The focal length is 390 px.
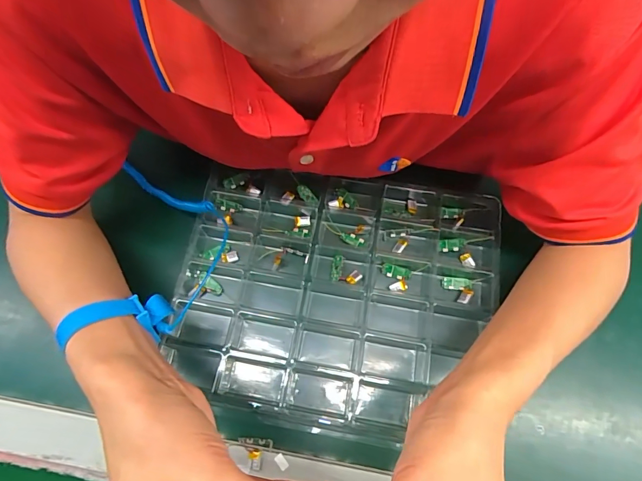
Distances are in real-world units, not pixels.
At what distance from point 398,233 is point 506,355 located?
179mm

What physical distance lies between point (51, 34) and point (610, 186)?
37.1 centimetres

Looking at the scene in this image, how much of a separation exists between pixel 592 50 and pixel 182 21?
0.22 m

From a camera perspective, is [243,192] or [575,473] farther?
[243,192]

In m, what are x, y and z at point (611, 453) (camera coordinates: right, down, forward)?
(0.243, 0.178, 0.331)

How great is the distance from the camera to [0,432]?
1.082 ft

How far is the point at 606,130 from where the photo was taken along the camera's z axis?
25.4 centimetres

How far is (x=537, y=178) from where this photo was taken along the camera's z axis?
289 millimetres

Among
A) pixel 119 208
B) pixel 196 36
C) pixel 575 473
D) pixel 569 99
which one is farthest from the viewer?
pixel 119 208

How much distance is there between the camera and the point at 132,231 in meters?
0.40

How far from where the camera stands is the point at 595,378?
0.35 metres

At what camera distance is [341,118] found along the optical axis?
258 mm

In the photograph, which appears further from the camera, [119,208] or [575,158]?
[119,208]

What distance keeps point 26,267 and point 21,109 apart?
0.365ft

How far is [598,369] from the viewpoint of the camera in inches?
14.00

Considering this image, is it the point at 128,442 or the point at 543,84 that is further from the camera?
the point at 543,84

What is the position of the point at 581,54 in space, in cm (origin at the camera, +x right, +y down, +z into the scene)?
(14.5, -10.3, 22.0)

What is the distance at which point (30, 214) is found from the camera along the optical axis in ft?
1.00

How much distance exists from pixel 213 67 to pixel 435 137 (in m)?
0.17

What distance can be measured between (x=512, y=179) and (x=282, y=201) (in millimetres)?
215

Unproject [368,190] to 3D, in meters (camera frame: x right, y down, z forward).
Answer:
(0.049, -0.051, 0.409)

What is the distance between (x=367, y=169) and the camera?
0.34 metres

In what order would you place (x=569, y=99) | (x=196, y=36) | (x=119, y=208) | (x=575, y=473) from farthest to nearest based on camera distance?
(x=119, y=208) > (x=575, y=473) > (x=569, y=99) > (x=196, y=36)
